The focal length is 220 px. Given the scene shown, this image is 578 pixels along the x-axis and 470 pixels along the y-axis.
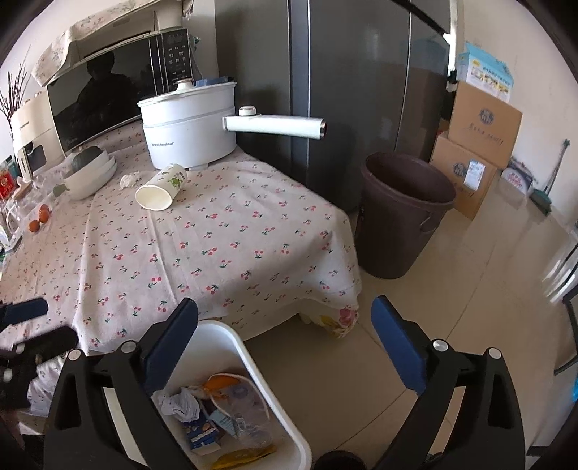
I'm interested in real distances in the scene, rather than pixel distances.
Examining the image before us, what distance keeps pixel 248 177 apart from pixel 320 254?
0.657 feet

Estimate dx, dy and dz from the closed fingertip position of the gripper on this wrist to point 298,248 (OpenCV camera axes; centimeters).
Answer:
(1.6, -2.6, 13.9)

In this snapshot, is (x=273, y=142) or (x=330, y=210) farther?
(x=273, y=142)

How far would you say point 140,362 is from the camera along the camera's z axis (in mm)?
60

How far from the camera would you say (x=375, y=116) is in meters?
0.537

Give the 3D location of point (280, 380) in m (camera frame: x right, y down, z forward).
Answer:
(-0.009, 0.300, 0.408)

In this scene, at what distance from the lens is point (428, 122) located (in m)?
0.720

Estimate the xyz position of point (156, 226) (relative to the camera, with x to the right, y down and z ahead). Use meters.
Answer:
(-0.193, -0.020, 0.296)

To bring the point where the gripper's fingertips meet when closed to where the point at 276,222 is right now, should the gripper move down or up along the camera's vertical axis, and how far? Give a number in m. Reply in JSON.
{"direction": "up", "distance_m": 0.059}

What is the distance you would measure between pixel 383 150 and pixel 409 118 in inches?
7.56

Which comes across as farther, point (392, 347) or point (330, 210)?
point (330, 210)

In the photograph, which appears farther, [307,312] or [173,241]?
[307,312]

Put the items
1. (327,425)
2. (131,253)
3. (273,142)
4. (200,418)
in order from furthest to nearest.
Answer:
(273,142) → (327,425) → (200,418) → (131,253)

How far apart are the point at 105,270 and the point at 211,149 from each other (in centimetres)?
31.7

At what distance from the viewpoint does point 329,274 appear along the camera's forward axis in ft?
1.068

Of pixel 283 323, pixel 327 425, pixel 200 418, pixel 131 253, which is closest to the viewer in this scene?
pixel 131 253

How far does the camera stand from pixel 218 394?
0.322 metres

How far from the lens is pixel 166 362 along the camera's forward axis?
0.072 m

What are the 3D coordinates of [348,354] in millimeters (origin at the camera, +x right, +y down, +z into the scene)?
(147, 264, 446)

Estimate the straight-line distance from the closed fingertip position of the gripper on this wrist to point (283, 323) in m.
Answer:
0.408

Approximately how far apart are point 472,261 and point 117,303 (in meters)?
0.997

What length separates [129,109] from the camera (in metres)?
0.441

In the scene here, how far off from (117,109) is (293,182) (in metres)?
0.557

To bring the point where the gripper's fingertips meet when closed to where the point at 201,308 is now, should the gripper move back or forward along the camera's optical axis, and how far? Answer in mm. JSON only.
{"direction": "forward", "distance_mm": 87}

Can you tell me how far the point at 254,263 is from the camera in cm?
24.3

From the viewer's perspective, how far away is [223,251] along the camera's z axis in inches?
10.06

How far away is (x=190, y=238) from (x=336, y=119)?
42.8 cm
